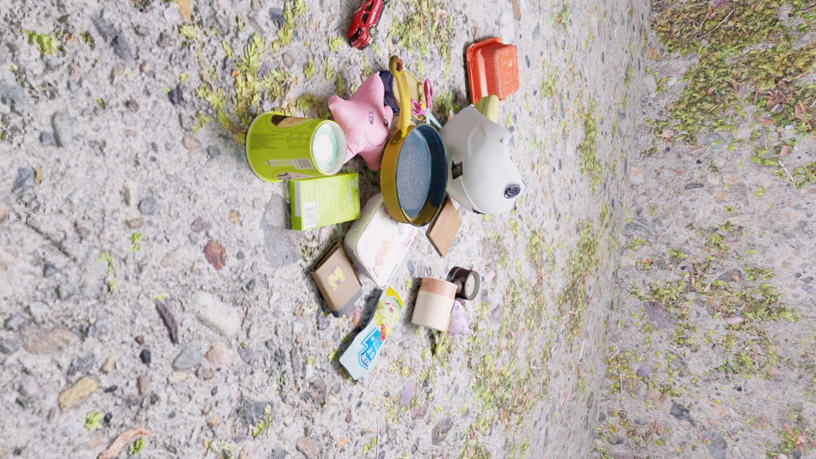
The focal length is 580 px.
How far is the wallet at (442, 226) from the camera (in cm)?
138.5
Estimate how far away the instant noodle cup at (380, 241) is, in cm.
112.8
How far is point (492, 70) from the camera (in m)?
1.422
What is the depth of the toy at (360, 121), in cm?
103.6
